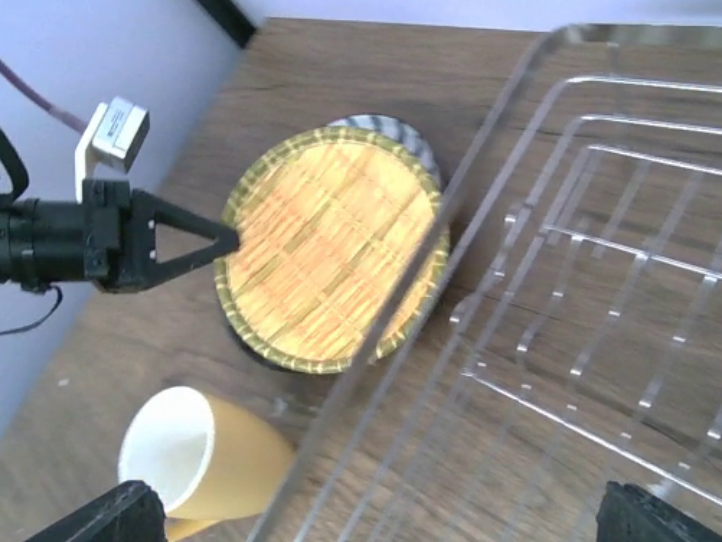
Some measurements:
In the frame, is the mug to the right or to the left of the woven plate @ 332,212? Left.
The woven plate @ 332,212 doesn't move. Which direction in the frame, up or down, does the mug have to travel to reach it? Up.
